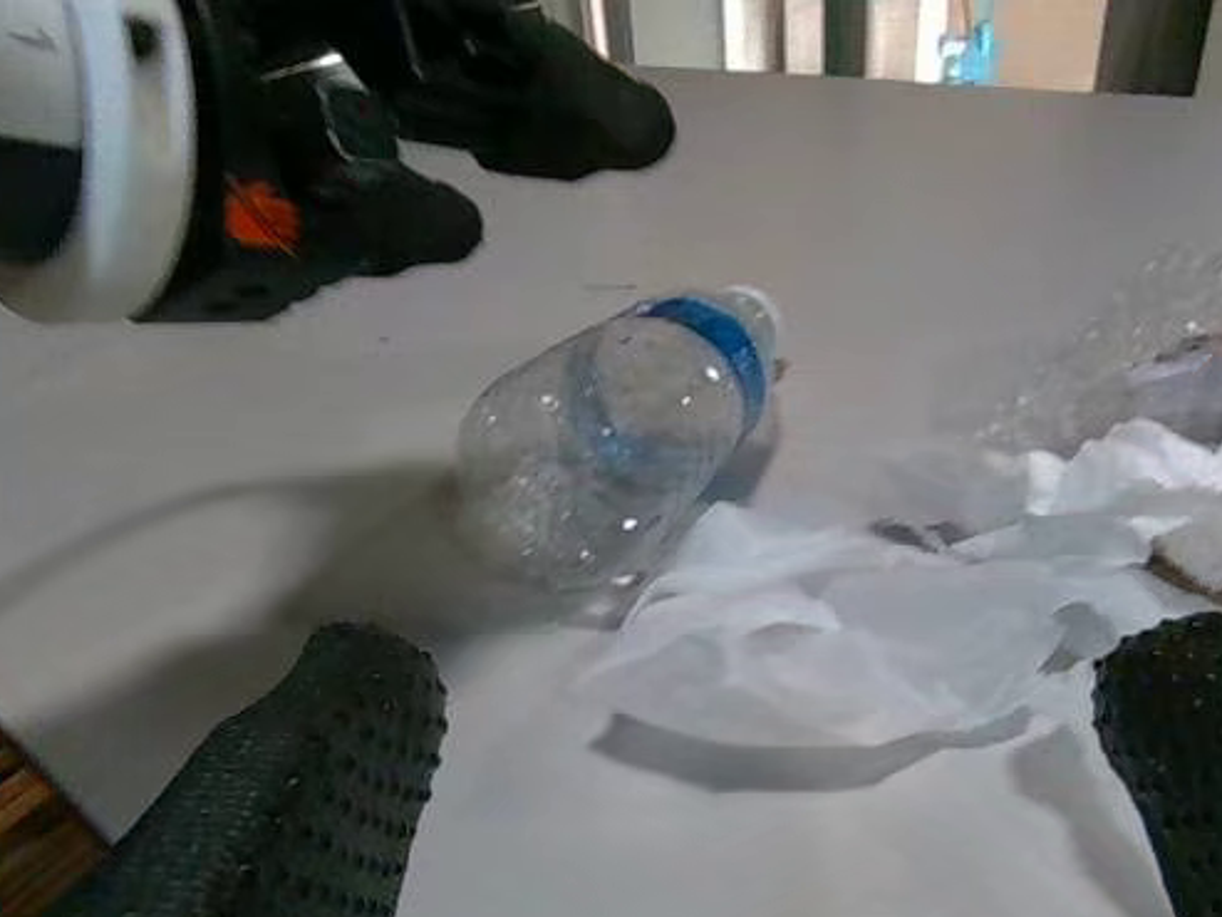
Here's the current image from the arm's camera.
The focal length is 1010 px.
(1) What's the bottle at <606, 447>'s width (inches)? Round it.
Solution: Around 2 in across.
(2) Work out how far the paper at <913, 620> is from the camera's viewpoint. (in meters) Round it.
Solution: 0.20 m or so.
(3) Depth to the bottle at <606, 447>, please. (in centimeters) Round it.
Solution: Around 24 cm.
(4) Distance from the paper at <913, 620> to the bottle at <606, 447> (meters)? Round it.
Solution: Somewhere around 0.08 m.
